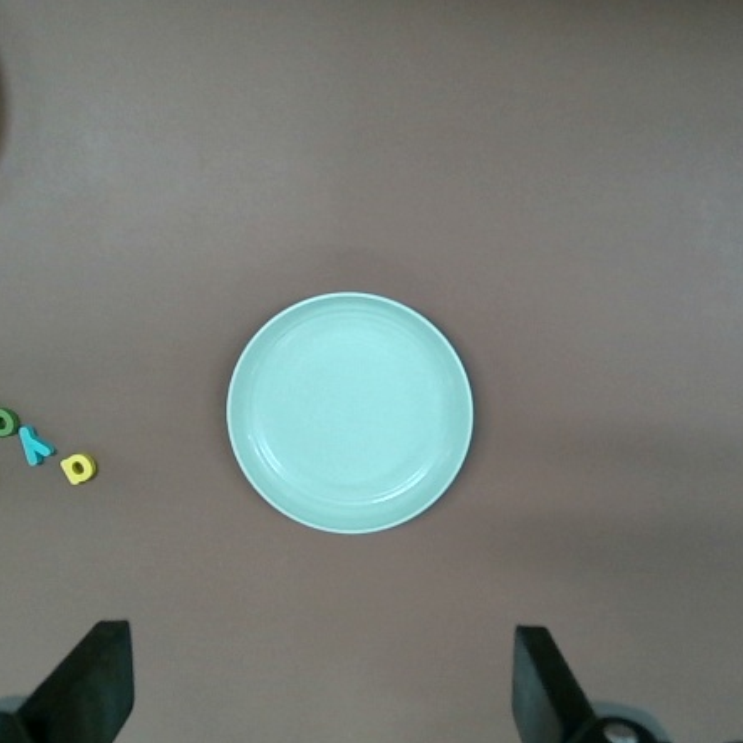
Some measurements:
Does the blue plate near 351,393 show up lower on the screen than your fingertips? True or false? False
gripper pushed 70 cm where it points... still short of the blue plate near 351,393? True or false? False
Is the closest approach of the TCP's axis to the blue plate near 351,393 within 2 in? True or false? True
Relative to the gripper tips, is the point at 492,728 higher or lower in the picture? Lower
